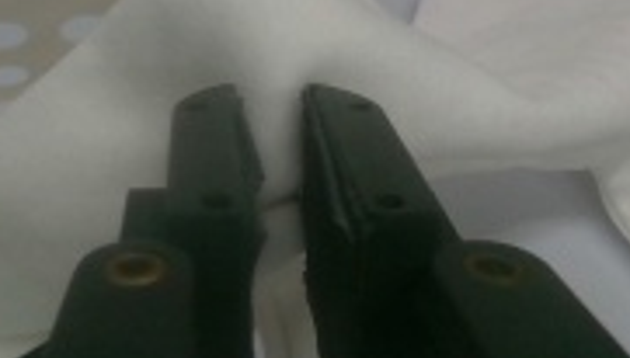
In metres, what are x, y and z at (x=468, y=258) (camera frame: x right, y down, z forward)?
(0.014, 0.007, 0.077)

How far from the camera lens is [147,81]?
0.370 ft

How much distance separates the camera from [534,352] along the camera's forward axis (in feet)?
0.212

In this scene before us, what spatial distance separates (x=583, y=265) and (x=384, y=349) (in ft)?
0.531

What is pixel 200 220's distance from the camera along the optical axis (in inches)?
3.07

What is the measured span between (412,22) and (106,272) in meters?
0.176

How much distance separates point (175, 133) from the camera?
0.093 meters

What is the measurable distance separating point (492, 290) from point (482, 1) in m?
0.171

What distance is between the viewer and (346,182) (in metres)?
0.085

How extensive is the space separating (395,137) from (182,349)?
0.042m

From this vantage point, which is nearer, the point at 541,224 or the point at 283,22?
the point at 283,22

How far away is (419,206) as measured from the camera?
0.080 metres

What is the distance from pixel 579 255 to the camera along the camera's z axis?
230 mm

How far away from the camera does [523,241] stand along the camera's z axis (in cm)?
22.4

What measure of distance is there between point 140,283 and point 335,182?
2.8 centimetres

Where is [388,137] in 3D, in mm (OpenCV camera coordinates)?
(8, -5, 94)

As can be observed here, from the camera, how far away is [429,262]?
7.8 cm

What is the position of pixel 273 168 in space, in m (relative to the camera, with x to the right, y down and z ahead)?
(-0.006, -0.002, 0.110)
